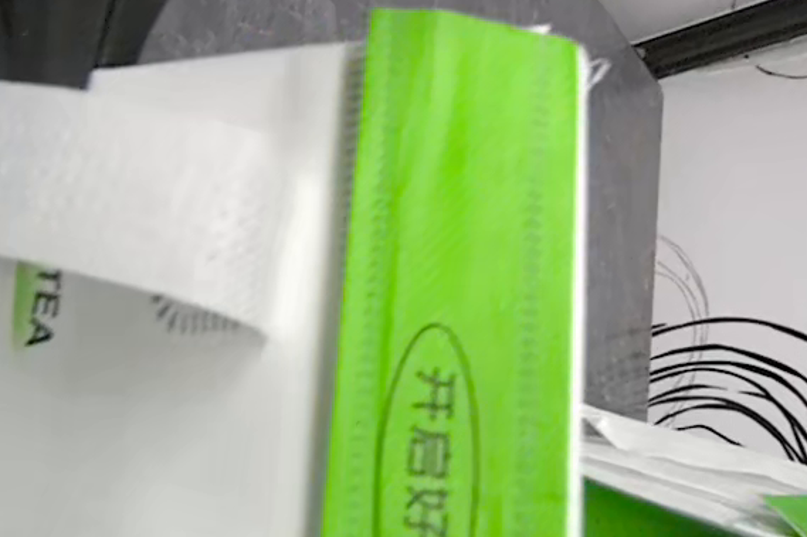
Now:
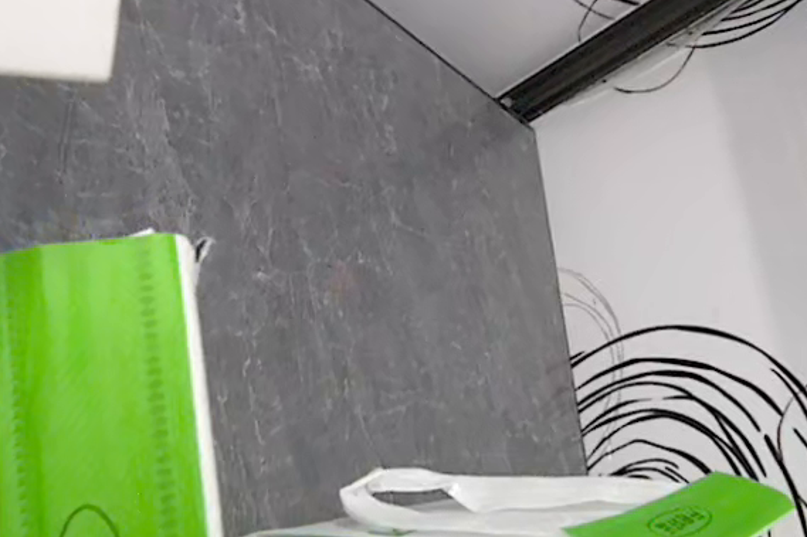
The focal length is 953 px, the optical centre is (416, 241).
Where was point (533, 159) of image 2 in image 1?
[657, 117]
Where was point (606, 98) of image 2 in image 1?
[745, 74]
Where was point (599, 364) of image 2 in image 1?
[679, 341]
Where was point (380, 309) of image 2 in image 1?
hidden
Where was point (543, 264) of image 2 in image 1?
[647, 225]
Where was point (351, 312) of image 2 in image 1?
hidden
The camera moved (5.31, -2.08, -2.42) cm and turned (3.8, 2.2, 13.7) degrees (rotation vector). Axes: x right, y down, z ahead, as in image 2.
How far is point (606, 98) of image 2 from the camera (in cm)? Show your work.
In image 1: (745, 74)
Lens distortion: small, but non-square pixels can throw off triangulation
Estimated depth ~ 98.1 cm
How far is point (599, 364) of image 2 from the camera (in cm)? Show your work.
In image 1: (679, 341)
Lens distortion: small, but non-square pixels can throw off triangulation
Estimated depth ~ 87.4 cm
